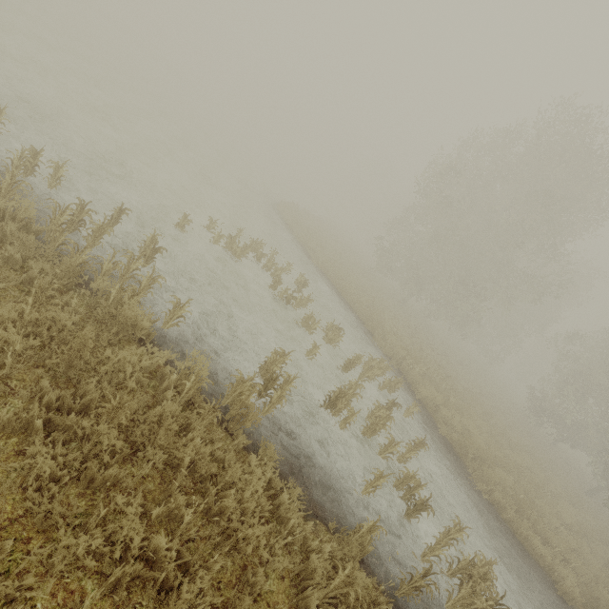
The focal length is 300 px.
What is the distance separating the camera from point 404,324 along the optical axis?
70.5 feet

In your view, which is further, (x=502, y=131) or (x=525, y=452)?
(x=502, y=131)

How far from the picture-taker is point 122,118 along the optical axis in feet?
50.2

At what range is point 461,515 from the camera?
8.22m

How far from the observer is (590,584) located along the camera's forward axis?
947 centimetres

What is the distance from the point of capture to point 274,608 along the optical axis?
3.50m

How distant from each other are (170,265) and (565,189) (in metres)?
26.0

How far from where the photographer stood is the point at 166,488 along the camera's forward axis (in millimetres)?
3658

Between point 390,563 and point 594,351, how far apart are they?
2837cm

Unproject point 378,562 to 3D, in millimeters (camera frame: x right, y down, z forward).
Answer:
(1224, 4289, 5055)

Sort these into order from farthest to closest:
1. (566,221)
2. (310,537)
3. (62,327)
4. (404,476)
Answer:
1. (566,221)
2. (404,476)
3. (310,537)
4. (62,327)

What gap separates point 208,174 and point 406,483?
18457 mm

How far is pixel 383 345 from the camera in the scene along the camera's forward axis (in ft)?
48.1

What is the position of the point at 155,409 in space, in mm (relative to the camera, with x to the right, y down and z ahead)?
(-1829, 1292, 3740)

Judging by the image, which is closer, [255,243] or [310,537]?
[310,537]

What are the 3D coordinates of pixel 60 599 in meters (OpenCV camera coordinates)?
(-2.00, 2.43, 2.50)

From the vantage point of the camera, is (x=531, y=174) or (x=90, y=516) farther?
(x=531, y=174)

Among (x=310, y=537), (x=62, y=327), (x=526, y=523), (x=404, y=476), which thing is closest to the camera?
(x=62, y=327)

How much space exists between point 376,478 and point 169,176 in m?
13.9

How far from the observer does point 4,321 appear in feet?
11.2
